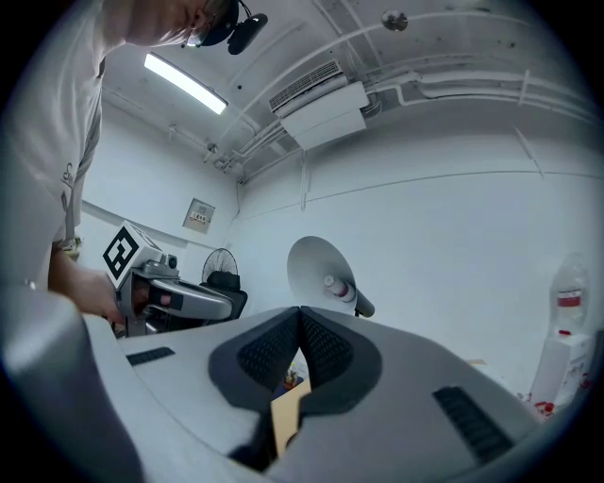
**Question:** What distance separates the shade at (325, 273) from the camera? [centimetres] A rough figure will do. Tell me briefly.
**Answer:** 29 cm from the camera.

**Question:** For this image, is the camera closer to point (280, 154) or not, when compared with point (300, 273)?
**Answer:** no

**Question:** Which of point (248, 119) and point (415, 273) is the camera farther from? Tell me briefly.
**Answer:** Point (248, 119), it's more distant.

